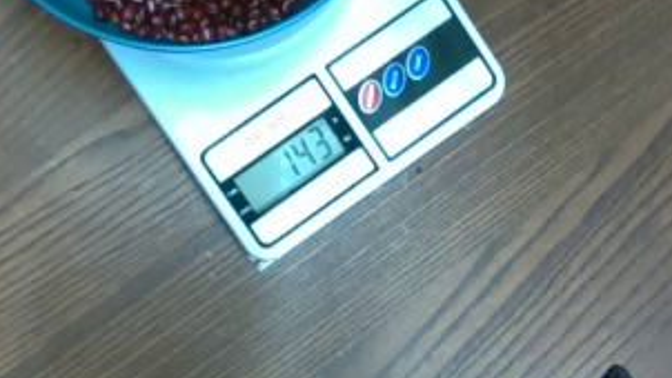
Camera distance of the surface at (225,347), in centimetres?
The depth is 35.2 cm.
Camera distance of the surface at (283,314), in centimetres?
The depth is 35.8 cm.
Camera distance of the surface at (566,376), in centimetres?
The depth is 37.9 cm.
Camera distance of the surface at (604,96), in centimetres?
The depth is 39.1 cm.
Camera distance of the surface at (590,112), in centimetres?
The depth is 39.0 cm.
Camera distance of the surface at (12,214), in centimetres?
The depth is 33.9 cm.
